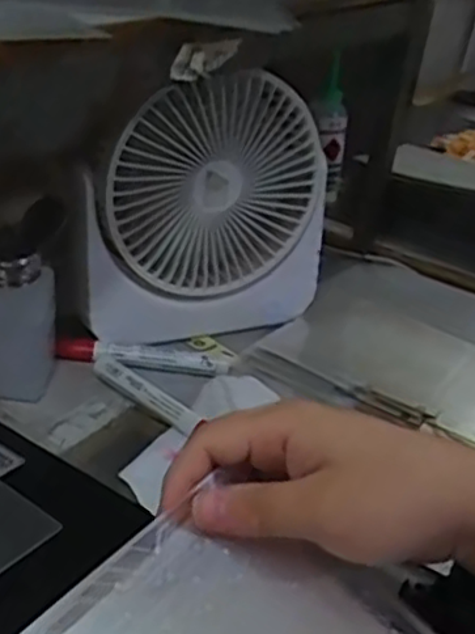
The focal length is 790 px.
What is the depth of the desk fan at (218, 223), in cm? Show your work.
Edge pixels: (216, 74), (216, 334)
True span ≈ 19.3 cm
Apparent span = 334 - 74 = 260 px
Depth = focal length × true span / apparent span = 790 × 19.3 / 260 = 58.6 cm
